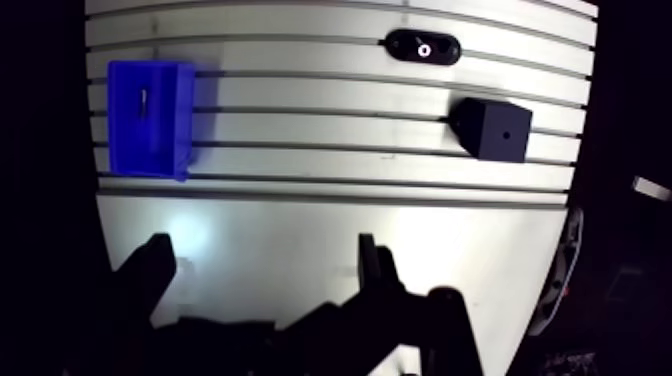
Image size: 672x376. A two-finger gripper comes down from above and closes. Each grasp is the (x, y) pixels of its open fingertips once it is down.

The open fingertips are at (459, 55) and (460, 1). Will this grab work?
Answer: No

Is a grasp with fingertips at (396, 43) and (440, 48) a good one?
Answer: Yes

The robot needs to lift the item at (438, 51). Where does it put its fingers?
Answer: [[421, 73], [430, 26]]

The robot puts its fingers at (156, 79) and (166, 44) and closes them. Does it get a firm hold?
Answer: Yes

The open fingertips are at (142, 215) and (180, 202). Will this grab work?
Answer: No

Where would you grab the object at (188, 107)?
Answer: [[155, 50], [156, 74]]

